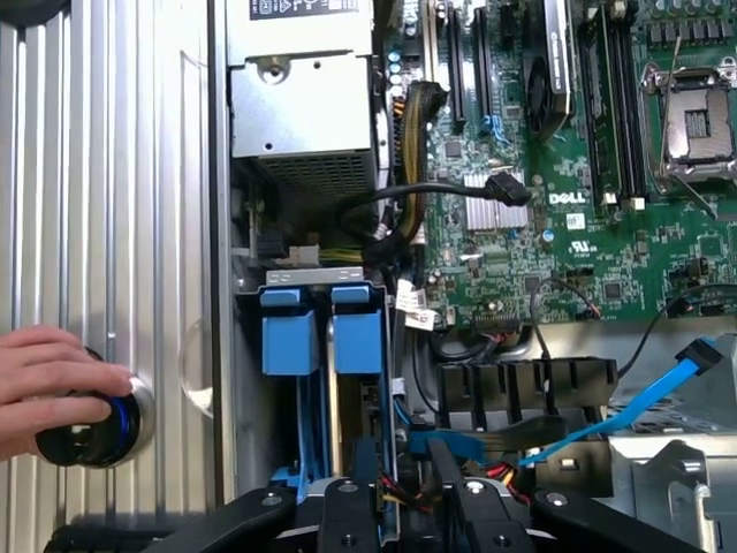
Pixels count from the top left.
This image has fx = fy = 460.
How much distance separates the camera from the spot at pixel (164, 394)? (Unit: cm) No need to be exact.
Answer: ~37 cm.
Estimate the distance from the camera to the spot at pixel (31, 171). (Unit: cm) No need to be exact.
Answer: ~39 cm.
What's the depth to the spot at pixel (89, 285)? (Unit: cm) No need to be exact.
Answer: ~38 cm.
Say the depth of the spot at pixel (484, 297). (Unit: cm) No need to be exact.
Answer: ~34 cm.
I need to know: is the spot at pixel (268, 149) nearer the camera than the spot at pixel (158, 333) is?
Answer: Yes.
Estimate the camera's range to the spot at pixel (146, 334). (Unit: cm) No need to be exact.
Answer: ~37 cm.
